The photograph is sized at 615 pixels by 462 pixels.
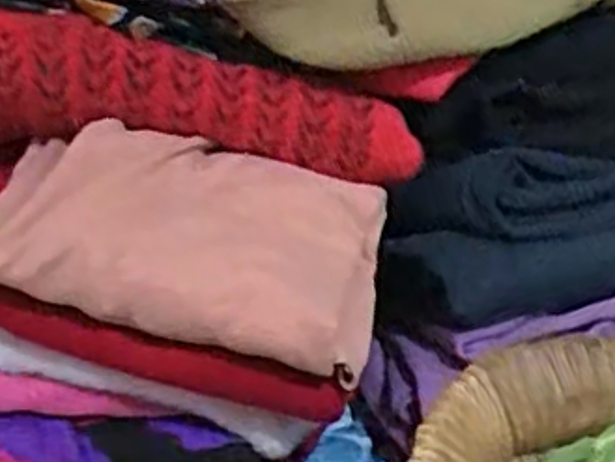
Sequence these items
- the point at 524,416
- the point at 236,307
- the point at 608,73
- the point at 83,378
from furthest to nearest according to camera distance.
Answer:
the point at 608,73 > the point at 83,378 > the point at 236,307 > the point at 524,416

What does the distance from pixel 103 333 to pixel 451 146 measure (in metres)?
0.256

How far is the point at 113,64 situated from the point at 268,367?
0.698 feet

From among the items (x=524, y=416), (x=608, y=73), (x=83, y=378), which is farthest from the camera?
(x=608, y=73)

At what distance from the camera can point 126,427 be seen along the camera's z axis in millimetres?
694

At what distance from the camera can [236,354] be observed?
23.64 inches

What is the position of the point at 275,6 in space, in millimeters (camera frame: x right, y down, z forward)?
(-20, -138, 648)

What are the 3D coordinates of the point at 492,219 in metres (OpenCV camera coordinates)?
(0.120, -0.007, 0.692)

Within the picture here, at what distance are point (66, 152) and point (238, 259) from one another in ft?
0.470

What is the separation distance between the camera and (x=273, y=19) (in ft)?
2.154

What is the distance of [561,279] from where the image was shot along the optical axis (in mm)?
686

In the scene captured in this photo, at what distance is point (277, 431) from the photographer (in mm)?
669

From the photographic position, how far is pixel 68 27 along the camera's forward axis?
0.667 meters

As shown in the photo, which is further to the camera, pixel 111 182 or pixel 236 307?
pixel 111 182

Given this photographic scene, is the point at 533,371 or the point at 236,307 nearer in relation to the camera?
the point at 533,371

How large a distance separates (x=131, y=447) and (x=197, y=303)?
15.7 cm

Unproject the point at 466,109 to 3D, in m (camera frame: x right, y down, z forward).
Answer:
(0.102, -0.079, 0.688)

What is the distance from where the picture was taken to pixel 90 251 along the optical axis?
0.627 meters

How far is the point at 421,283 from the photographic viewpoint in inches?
27.95

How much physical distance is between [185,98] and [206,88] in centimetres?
1.5

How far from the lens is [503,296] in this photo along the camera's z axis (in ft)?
2.263

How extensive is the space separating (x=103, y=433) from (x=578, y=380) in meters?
0.364

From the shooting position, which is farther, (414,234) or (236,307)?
(414,234)
